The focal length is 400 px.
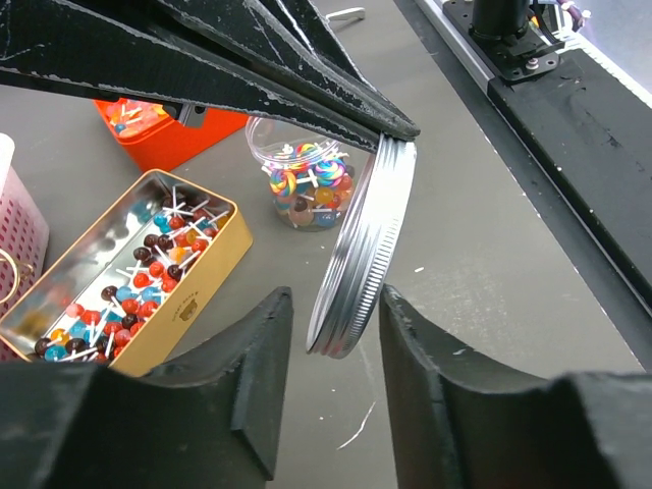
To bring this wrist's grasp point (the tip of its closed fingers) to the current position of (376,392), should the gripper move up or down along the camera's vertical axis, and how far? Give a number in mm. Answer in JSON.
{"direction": "down", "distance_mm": 89}

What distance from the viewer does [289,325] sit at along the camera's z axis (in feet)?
0.457

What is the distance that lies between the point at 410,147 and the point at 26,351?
0.368 metres

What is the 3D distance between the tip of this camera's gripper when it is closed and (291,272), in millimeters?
215

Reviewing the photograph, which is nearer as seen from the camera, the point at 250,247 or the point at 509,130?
the point at 250,247

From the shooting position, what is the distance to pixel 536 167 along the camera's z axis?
0.390 metres

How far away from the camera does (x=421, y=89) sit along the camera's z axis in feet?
1.552

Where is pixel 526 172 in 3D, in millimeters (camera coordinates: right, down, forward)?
(191, -71, 387)

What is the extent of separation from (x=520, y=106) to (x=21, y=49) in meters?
0.444

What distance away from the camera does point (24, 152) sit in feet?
1.767

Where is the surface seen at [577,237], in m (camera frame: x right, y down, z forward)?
(0.211, -0.006, 0.339)

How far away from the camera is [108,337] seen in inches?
13.21

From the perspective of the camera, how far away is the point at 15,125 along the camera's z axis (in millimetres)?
580

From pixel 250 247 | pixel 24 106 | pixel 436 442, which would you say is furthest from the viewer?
pixel 24 106

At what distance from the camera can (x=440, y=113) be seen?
17.47 inches

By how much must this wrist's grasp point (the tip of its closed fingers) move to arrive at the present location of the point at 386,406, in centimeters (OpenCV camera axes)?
(3.9, 9.7, 13.6)

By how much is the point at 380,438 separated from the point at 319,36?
25.0 cm

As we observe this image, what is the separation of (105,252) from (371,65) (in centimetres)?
38.5

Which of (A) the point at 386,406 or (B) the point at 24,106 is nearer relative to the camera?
(A) the point at 386,406

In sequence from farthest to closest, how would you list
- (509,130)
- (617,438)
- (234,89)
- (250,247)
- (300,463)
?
(509,130) > (250,247) > (300,463) > (234,89) > (617,438)

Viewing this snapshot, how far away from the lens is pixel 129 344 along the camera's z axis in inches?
11.46

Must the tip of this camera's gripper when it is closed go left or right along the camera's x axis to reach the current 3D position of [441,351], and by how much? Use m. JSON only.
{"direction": "right", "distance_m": 0.023}

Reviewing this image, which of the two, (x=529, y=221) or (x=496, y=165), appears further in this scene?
(x=496, y=165)

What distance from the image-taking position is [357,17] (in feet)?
1.926

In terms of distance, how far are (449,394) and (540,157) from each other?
403 millimetres

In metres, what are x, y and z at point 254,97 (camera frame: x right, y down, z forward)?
(-0.022, -0.043, 0.115)
